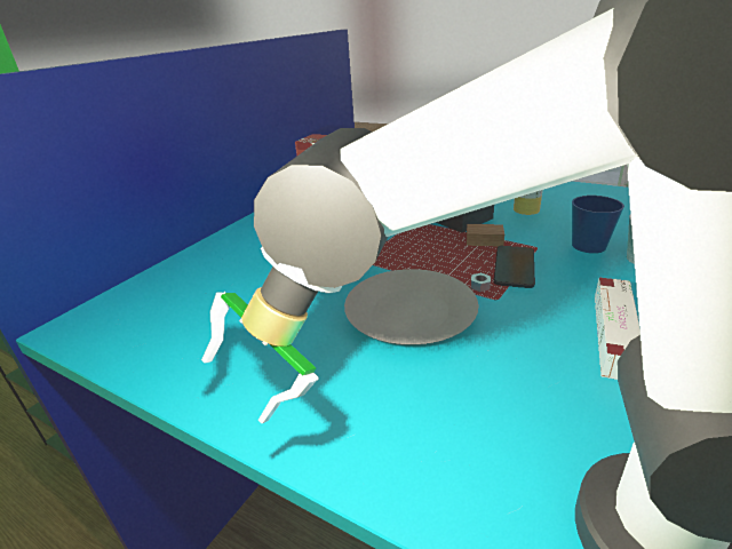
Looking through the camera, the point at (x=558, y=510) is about 447 millimeters away.
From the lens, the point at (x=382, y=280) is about 813 millimeters away.
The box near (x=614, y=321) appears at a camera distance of 631 millimeters.
